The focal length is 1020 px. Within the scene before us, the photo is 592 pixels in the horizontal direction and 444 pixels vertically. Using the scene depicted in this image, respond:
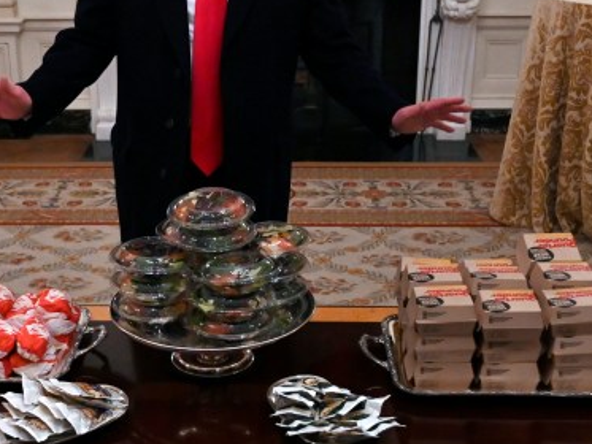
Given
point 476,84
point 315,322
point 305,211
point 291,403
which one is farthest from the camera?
point 476,84

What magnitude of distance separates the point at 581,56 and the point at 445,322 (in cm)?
270

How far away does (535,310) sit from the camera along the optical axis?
1469mm

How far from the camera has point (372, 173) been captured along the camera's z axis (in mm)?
4951

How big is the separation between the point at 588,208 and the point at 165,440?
298 centimetres

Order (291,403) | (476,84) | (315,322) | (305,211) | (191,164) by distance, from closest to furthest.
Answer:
(291,403)
(315,322)
(191,164)
(305,211)
(476,84)

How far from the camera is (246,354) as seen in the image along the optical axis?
1.60 metres

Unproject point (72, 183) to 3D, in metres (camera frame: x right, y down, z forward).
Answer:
(-1.05, -0.18, 4.70)

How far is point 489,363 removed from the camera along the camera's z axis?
1483mm

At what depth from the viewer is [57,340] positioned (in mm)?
1581

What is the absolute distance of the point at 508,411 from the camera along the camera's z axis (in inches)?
58.4

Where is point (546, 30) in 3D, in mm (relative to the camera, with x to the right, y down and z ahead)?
(943, -722, 4035)

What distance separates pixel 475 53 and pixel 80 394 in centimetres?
459

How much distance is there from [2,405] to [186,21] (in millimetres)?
991

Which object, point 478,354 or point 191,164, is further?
point 191,164

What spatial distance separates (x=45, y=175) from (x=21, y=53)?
3.49 ft

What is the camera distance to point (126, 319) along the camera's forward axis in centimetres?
149

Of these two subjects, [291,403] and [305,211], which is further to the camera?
[305,211]

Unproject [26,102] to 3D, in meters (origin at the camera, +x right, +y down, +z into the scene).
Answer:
(-0.55, -0.24, 2.03)

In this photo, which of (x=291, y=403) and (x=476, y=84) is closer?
(x=291, y=403)

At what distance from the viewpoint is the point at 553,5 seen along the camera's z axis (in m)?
4.00

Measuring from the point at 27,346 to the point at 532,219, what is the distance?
292 centimetres

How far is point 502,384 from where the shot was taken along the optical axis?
1491mm
